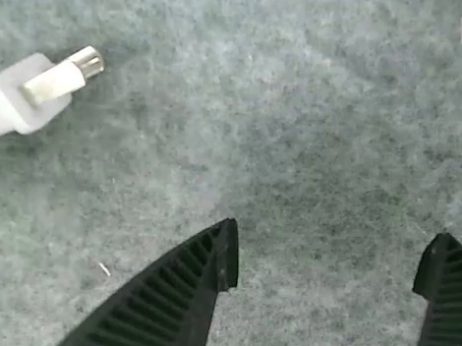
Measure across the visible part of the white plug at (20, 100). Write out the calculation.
Real span ~ 1.6 cm
Edges: (4, 69), (36, 129)
Span in pixels = sqrt((36 - 4)**2 + (129 - 69)**2) = 68 px
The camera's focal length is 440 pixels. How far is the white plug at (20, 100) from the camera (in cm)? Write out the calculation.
Depth = focal length * real span / span in pixels = 440 * 1.6 / 68 = 10.4 cm
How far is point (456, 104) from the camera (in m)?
0.13
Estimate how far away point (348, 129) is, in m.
0.13
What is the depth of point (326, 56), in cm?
12.2
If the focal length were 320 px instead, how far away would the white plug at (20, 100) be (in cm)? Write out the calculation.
Depth = focal length * real span / span in pixels = 320 * 1.6 / 68 = 7.5 cm
